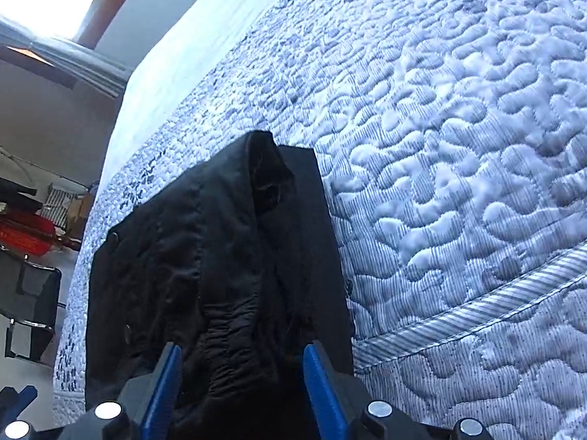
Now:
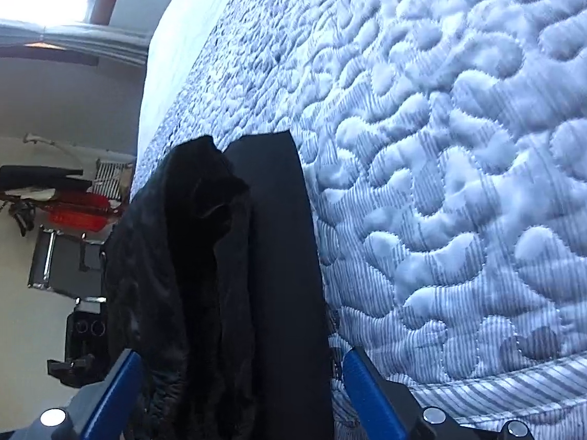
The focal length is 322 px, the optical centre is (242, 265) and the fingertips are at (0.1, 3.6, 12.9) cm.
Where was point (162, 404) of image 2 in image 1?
[224, 333]
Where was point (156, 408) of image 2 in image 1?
[212, 340]
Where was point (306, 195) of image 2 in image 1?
[324, 197]
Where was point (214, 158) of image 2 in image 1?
[271, 150]
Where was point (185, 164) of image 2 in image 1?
[254, 145]
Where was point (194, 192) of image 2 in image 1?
[256, 169]
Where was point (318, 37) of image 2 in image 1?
[338, 88]
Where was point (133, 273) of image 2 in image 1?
[191, 226]
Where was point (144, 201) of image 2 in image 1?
[222, 164]
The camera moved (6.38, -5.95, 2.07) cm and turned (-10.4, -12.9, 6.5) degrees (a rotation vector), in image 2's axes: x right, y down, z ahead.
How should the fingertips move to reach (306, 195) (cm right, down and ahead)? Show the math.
In image 1: (324, 197)
Lens distortion: small
Corrected for the turn = (324, 197) rotated by (10.4, 12.9, -6.5) degrees = (402, 108)
Shift in x = 402 - 306 = 96 px
Pixels from centre = 402 - 242 = 160 px
Depth = (focal length × move right - pixels from centre × move ahead) / shift = (322 × 6.38 - 160 × 2.07) / 96 = (2054.36 - 331.2) / 96 = 1723.16 / 96 = 17.9 cm
Right of the camera ≈ 3.7 cm
Down from the camera ≈ -4.0 cm
Offset = (right, down, depth) - fingertips = (3.7, -4.0, 17.9) - (0.1, 3.6, 12.9) = (3.6, -7.6, 5.0) cm
If I closed now, would that point be between the fingertips? no
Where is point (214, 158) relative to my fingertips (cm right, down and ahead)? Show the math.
In image 1: (271, 150)
Lens distortion: small
Corrected for the turn = (271, 150) rotated by (10.4, 12.9, -6.5) degrees = (334, 64)
Shift in x = 334 - 214 = 120 px
Pixels from centre = 334 - 242 = 92 px
Depth = (focal length × move right - pixels from centre × move ahead) / shift = (322 × 6.38 - 92 × 2.07) / 120 = (2054.36 - 190.44) / 120 = 1863.92 / 120 = 15.5 cm
Right of the camera ≈ -1.4 cm
Down from the camera ≈ -5.3 cm
Offset = (right, down, depth) - fingertips = (-1.4, -5.3, 15.5) - (0.1, 3.6, 12.9) = (-1.5, -8.9, 2.6) cm
If I closed now, would that point be between the fingertips? no
